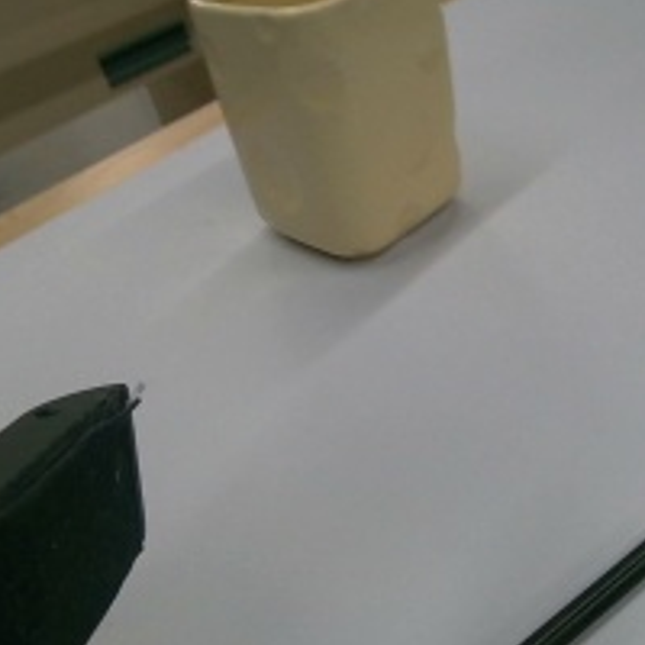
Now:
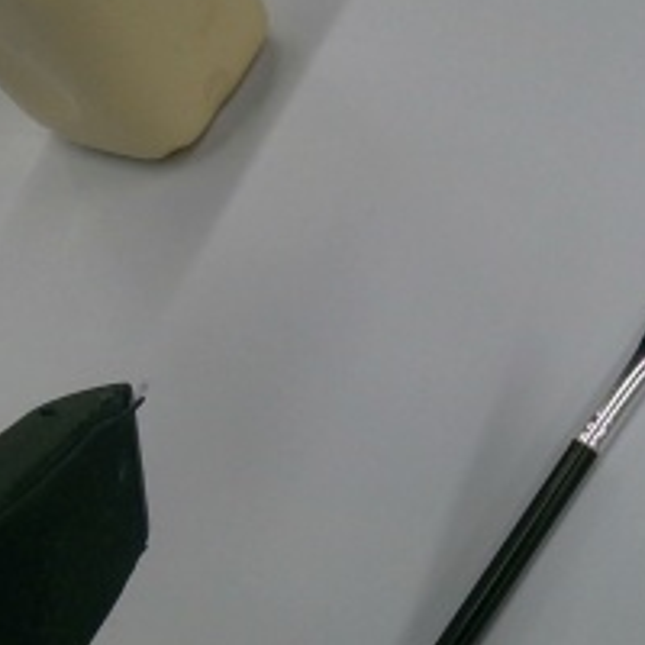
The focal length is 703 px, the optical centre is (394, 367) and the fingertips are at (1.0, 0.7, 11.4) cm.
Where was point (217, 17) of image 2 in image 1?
[426, 167]
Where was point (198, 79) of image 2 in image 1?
[397, 204]
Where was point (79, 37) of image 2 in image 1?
[326, 143]
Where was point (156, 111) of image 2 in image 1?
[357, 218]
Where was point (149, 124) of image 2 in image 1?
[349, 226]
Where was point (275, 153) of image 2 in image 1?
[440, 273]
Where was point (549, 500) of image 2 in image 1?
[621, 575]
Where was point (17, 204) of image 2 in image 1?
[220, 269]
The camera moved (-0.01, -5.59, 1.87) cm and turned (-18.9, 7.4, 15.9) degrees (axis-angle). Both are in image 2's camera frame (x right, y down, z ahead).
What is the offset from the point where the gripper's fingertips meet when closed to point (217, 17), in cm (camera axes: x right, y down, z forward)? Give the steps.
Same point in image 1: (426, 167)
Lens distortion: small
Corrected for the turn = (426, 167) rotated by (18.9, -7.4, -15.9) degrees = (231, -109)
Shift in y = -109 − 17 = -126 px
Pixels from centre = -109 − 367 = -476 px
Depth = (focal length × move down − pixels from centre × move ahead) ÷ shift = (703 × (-5.59) − (-476) × 1.87) ÷ (-126) = (-3929.77 − (-890.12)) ÷ (-126) = -3039.65 ÷ (-126) = 24.1 cm
Right of the camera = (x − centre x) × depth ÷ focal length = (217 − 394) × 24.1 ÷ 703 = -6.1 cm
Down from the camera = (y − centre y) × depth ÷ focal length = (17 − 367) × 24.1 ÷ 703 = -12.0 cm
Offset = (right, down, depth) − fingertips = (-6.1, -12.0, 24.1) − (1.0, 0.7, 11.4) = (-7.1, -12.7, 12.7) cm
Between the fingers? no
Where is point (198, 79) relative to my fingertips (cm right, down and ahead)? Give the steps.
Same point in image 1: (397, 204)
Lens distortion: small
Corrected for the turn = (397, 204) rotated by (18.9, -7.4, -15.9) degrees = (212, -52)
Shift in y = -52 − 79 = -131 px
Pixels from centre = -52 − 367 = -419 px
Depth = (focal length × move down − pixels from centre × move ahead) ÷ shift = (703 × (-5.59) − (-419) × 1.87) ÷ (-131) = (-3929.77 − (-783.53)) ÷ (-131) = -3146.24 ÷ (-131) = 24.0 cm
Right of the camera = (x − centre x) × depth ÷ focal length = (198 − 394) × 24.0 ÷ 703 = -6.7 cm
Down from the camera = (y − centre y) × depth ÷ focal length = (79 − 367) × 24.0 ÷ 703 = -9.8 cm
Offset = (right, down, depth) − fingertips = (-6.7, -9.8, 24.0) − (1.0, 0.7, 11.4) = (-7.7, -10.5, 12.6) cm
Between the fingers? no
